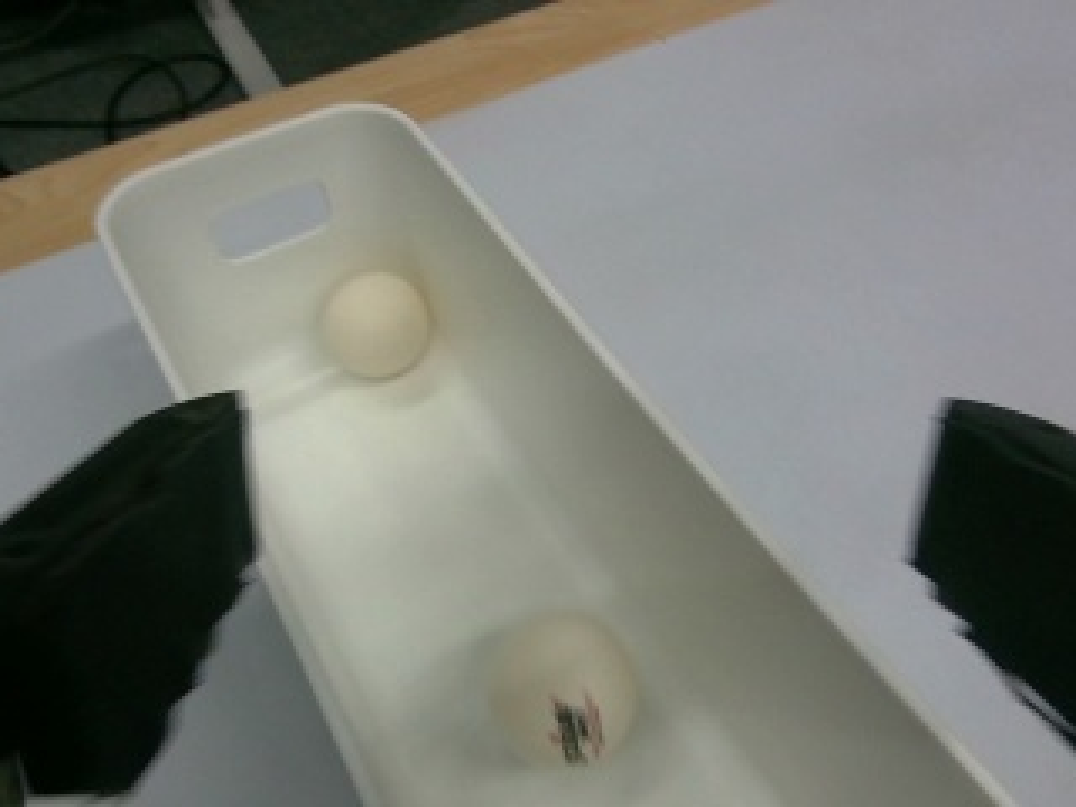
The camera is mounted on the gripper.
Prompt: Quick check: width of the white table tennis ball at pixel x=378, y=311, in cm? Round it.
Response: approximately 4 centimeters

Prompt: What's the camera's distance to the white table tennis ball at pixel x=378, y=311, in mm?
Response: approximately 268 millimeters

